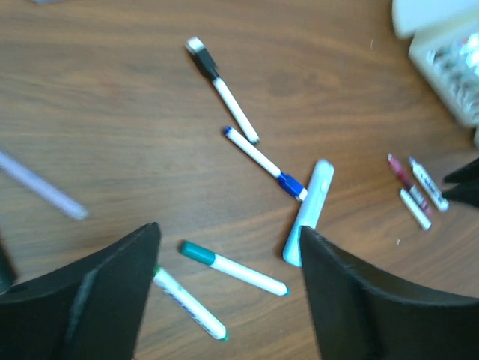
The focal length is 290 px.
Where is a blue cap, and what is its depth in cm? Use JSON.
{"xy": [292, 185], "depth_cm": 30.4}
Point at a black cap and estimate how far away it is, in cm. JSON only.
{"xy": [203, 59], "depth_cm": 26.3}
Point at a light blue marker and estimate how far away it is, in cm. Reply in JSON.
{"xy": [310, 211], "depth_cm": 30.8}
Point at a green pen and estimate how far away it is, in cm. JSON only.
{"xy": [188, 301], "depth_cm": 24.9}
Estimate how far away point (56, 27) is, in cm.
21.9
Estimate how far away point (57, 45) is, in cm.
21.9
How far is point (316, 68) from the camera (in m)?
0.342
